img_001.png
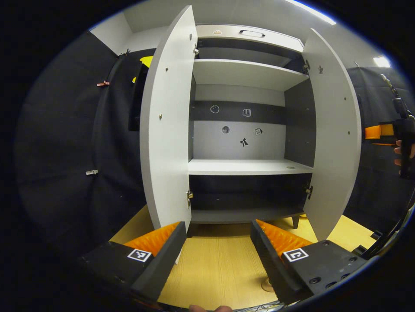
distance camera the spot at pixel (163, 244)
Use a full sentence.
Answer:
From the viewpoint of this photo, the spot at pixel (163, 244) is 9.2 cm away.
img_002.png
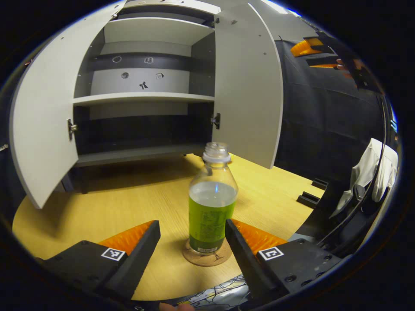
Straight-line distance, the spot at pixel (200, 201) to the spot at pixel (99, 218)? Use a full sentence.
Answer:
The actual distance between the spot at pixel (200, 201) and the spot at pixel (99, 218) is close to 29.4 cm.
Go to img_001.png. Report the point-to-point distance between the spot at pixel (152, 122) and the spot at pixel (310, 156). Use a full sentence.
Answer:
The straight-line distance between the spot at pixel (152, 122) and the spot at pixel (310, 156) is 55.6 cm.
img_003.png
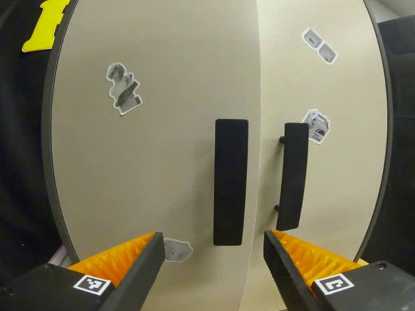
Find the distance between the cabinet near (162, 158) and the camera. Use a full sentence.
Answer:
The estimated depth of the cabinet near (162, 158) from the camera is 22.0 cm.
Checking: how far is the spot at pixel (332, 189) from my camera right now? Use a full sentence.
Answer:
The spot at pixel (332, 189) is at a depth of 26.9 cm.
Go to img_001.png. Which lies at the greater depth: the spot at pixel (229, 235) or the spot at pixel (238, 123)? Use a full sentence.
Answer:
Of the spot at pixel (229, 235) and the spot at pixel (238, 123), the one sitting further away is the spot at pixel (238, 123).
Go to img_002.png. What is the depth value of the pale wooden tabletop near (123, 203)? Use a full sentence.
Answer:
Seen from the camera, the pale wooden tabletop near (123, 203) lies at a depth of 31.8 cm.
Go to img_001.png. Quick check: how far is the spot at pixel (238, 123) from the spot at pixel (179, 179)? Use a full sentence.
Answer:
The real-world distance between the spot at pixel (238, 123) and the spot at pixel (179, 179) is approximately 48.2 cm.
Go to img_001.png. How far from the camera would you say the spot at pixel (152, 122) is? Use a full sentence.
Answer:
From the lens, the spot at pixel (152, 122) is about 17.8 cm away.
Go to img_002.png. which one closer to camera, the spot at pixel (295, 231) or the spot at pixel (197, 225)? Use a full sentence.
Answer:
The spot at pixel (295, 231) and the spot at pixel (197, 225) differ in depth, and the closer of them is the spot at pixel (197, 225).
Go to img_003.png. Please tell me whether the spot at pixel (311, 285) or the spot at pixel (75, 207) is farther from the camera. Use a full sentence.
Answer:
Depth comparison of the spot at pixel (311, 285) and the spot at pixel (75, 207): the farther is the spot at pixel (75, 207).
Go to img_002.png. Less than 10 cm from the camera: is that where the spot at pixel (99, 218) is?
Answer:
no
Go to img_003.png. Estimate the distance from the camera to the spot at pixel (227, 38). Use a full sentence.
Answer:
The scene depth at the spot at pixel (227, 38) is 20.7 cm.
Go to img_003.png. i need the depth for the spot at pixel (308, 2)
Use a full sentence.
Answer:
The camera is separated from the spot at pixel (308, 2) by 21.8 cm.
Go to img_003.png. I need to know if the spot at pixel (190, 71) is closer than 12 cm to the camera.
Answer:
no
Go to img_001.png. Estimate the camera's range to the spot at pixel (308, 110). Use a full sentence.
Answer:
The distance between the lens and the spot at pixel (308, 110) is 43.1 cm.
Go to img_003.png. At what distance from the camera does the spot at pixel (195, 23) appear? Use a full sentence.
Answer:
Measured from the camera, the spot at pixel (195, 23) is 19.9 cm away.
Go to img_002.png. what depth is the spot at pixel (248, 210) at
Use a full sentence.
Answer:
The camera's distance to the spot at pixel (248, 210) comes out to 36.0 cm.
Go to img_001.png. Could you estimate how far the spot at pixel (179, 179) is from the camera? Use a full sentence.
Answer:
The z-distance from the camera to the spot at pixel (179, 179) is 32.2 cm.
